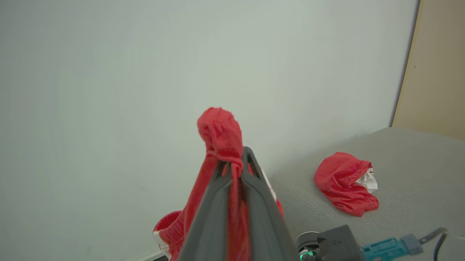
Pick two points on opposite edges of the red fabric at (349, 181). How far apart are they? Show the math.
True size ≈ 15.5 cm
Edge pixels: (339, 209), (359, 159)
Size in the image = √((359 − 339)² + (209 − 159)²) = 54 px
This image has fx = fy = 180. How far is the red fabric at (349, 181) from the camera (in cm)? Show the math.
Depth = focal length × true size / size in the image = 180 × 15.5 / 54 = 51.7 cm
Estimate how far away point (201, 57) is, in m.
0.57
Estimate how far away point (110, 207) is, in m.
0.56
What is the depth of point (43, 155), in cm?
43.9
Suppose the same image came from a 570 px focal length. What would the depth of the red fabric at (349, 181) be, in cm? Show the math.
Depth = focal length × true size / size in the image = 570 × 15.5 / 54 = 163.6 cm
